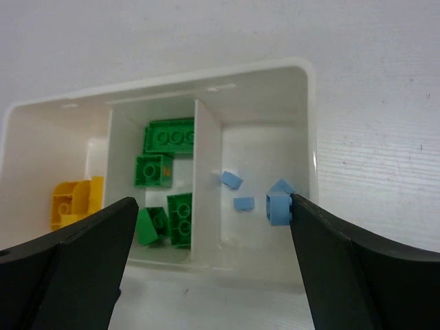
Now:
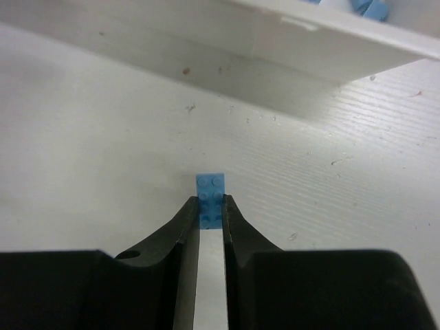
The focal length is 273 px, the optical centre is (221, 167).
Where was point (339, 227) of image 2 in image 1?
out of view
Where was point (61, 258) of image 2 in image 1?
on the gripper
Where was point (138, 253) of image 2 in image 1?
on the gripper
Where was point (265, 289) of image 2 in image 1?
on the gripper
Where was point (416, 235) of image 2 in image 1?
out of view
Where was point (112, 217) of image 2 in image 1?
out of view
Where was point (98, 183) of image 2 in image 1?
out of view
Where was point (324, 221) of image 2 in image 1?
out of view
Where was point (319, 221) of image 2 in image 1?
out of view
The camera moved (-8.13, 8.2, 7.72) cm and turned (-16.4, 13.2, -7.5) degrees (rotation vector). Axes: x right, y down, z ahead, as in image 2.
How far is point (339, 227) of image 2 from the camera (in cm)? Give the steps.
Same point in image 1: out of view, so can't triangulate
Depth by eye ≈ 19.4 cm
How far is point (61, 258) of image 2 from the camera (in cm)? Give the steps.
Same point in image 1: it moves with the camera, so can't triangulate
Depth by eye ≈ 3.4 cm
